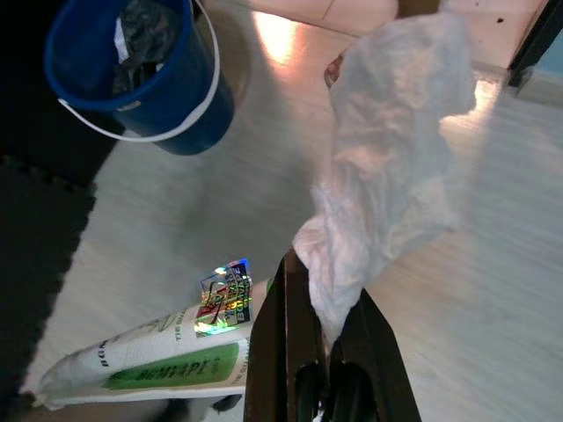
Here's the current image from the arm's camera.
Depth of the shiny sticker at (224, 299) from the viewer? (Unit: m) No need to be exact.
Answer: 0.13 m, roughly.
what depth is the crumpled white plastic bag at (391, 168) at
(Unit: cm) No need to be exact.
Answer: That's 7 cm.
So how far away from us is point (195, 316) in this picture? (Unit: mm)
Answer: About 137 mm.
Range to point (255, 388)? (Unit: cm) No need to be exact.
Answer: Point (255, 388) sits about 6 cm away.
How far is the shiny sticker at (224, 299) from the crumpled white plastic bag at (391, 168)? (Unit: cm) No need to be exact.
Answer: Around 9 cm, point to point.
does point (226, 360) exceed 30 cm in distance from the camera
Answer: nope
